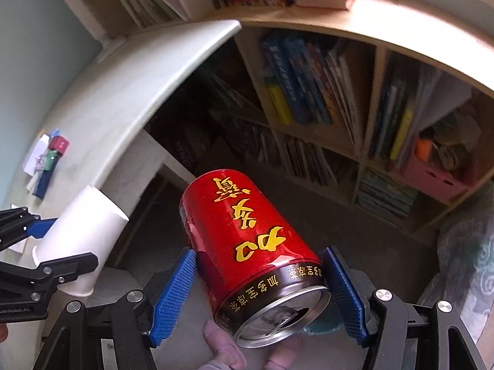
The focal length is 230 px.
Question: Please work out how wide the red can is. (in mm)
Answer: 52

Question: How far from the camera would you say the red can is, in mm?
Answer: 85

